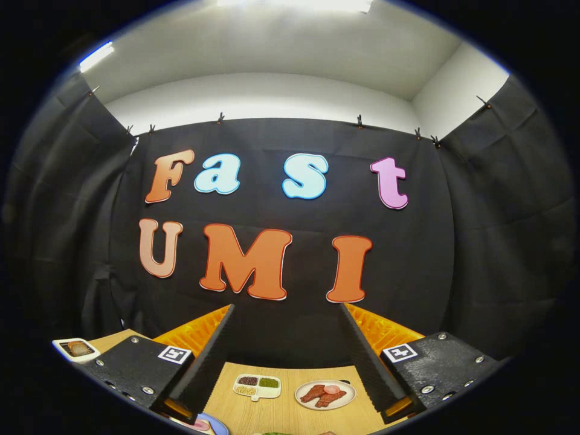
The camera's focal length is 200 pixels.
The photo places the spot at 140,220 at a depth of 842mm.
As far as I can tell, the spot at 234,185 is 807mm from the camera.
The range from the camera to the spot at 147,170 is 900mm.
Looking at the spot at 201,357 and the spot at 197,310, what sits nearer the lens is the spot at 201,357.
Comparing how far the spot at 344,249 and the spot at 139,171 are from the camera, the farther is the spot at 139,171.
